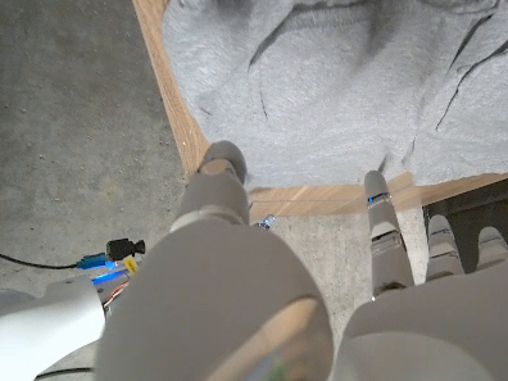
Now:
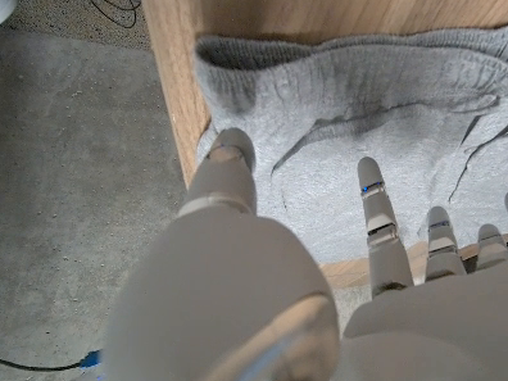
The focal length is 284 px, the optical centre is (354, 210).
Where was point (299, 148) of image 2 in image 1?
[276, 37]
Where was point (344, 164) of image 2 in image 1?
[327, 68]
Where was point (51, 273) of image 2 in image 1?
[28, 172]
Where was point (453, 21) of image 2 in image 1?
out of view
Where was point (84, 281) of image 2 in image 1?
[64, 183]
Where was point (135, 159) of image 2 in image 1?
[109, 57]
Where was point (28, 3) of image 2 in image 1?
out of view
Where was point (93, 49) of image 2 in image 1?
out of view
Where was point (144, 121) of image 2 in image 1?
[116, 12]
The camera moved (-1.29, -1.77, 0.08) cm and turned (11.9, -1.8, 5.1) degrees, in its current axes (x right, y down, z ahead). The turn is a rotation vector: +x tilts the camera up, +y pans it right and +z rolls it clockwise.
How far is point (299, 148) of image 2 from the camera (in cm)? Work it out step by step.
Match in image 1: (276, 37)
Lens distortion: small, but non-square pixels can throw off triangulation
Depth ~ 21.5 cm
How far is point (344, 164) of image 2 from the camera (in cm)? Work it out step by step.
Match in image 1: (327, 68)
Lens distortion: small, but non-square pixels can throw off triangulation
Depth ~ 25.0 cm
